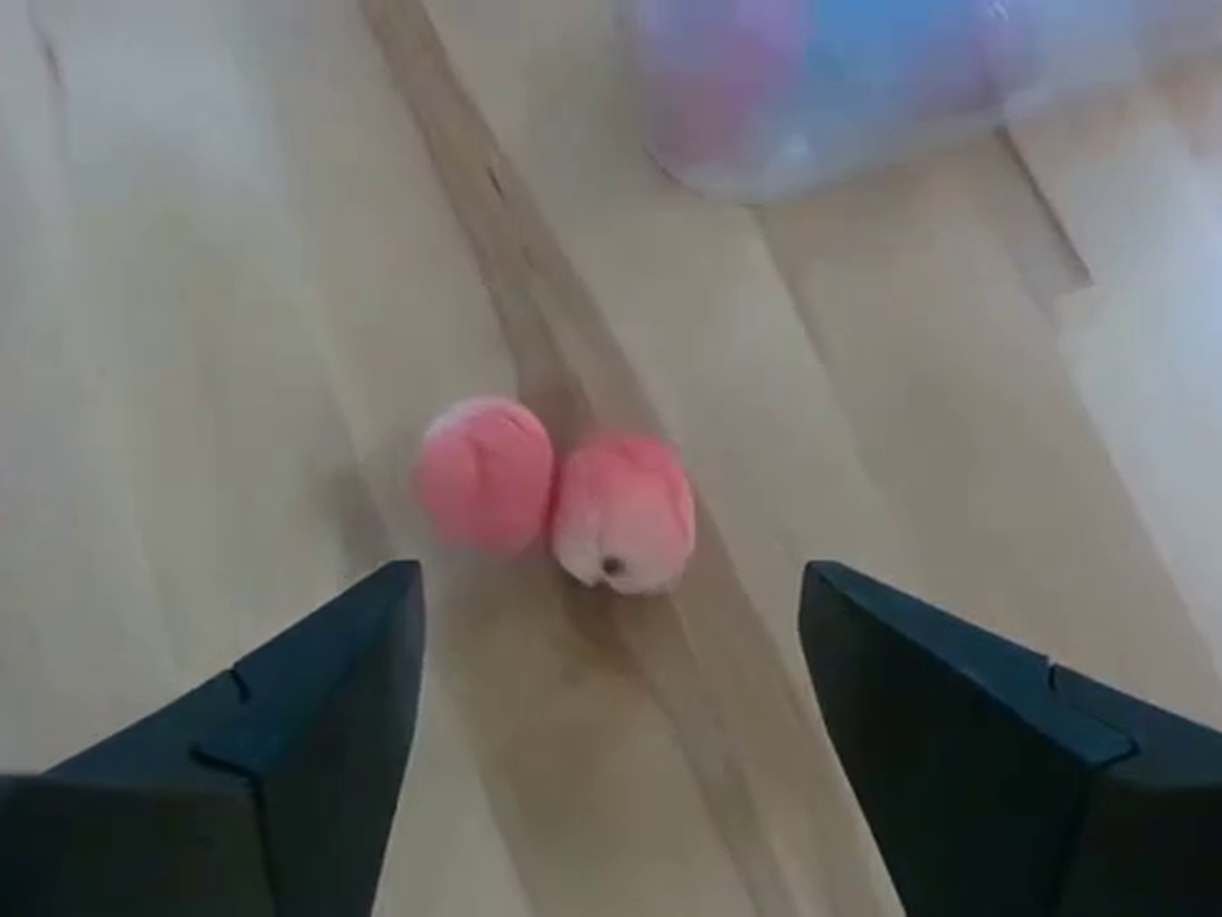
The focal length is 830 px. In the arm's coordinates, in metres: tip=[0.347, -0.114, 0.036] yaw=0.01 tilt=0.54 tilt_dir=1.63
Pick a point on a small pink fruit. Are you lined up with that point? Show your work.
Small pink fruit: pixel (625, 508)
Spot straight below the gripper: (627, 602)
Error right in the image ≈ -0.001 m
Error up in the image ≈ 0.015 m
Image right, in the arm's axes = (cos(yaw), sin(yaw)) = (cos(0.01), sin(0.01)) = (1.000, 0.010)
Image up, in the arm's axes = (-sin(yaw), cos(yaw)) = (-0.010, 1.000)
Move = error right × image right + error up × image up = -0.001 × (1.000, 0.010) + 0.015 × (-0.010, 1.000) = (-0.001, 0.015) m
New position = tip + move = (0.347, -0.114) + (-0.001, 0.015) = (0.346, -0.099) m
Length of the move = √((-0.001)² + 0.015²) = 0.015 m
Lined up (within 0.02 m)? 0.015 < 0.02, so yes
